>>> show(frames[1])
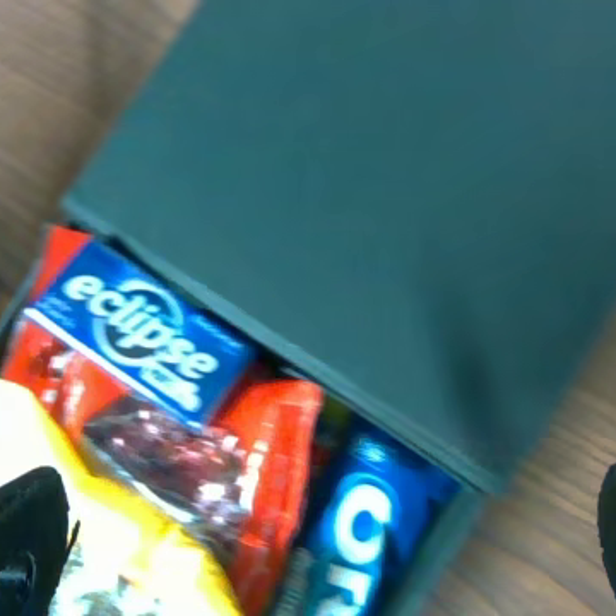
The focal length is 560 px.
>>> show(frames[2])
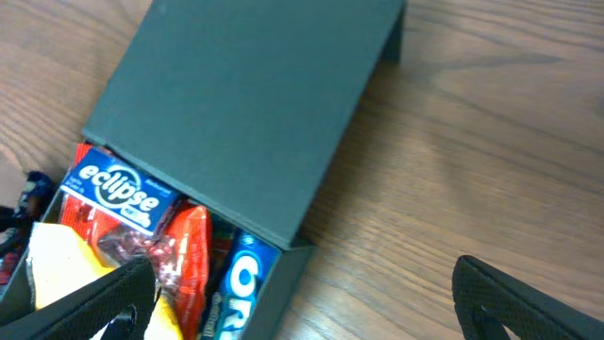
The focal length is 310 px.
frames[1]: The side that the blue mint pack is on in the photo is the left.
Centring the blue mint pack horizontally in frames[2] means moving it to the right.
